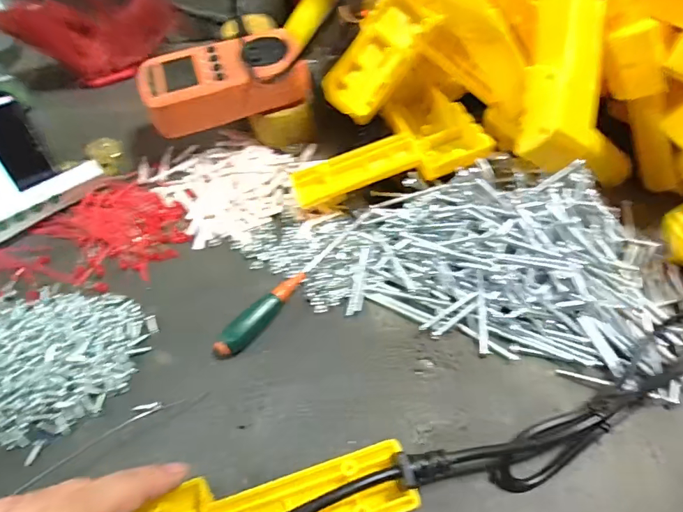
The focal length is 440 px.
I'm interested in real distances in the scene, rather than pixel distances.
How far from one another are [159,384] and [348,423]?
4.70 inches

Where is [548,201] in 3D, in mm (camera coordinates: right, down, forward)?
(145, -37, 311)

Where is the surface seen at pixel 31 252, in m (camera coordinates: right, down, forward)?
(-0.228, -0.002, 0.319)

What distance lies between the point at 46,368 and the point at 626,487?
34.2cm

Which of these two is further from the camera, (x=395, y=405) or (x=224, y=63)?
(x=224, y=63)

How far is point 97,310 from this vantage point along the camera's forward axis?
0.940 feet

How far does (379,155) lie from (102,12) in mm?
329

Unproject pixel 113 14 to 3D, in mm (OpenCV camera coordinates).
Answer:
(-229, -241, 458)

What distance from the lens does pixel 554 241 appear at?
11.87 inches

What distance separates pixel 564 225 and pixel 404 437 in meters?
0.183

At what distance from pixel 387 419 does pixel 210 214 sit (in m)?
0.206

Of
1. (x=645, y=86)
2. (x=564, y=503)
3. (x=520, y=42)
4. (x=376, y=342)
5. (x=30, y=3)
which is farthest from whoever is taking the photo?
(x=30, y=3)

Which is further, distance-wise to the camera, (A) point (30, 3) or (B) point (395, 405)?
(A) point (30, 3)

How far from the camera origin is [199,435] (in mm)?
242

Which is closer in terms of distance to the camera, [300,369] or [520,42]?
[300,369]

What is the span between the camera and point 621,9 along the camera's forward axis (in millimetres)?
304

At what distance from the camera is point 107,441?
23.0 centimetres

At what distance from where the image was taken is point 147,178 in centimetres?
37.1

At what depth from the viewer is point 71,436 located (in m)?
0.240

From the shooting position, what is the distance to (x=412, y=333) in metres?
0.281

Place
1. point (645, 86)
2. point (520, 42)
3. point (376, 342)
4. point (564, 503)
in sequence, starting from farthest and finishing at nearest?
1. point (520, 42)
2. point (645, 86)
3. point (376, 342)
4. point (564, 503)

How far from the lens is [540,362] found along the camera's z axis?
0.909 feet

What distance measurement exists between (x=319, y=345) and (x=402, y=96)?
234 mm
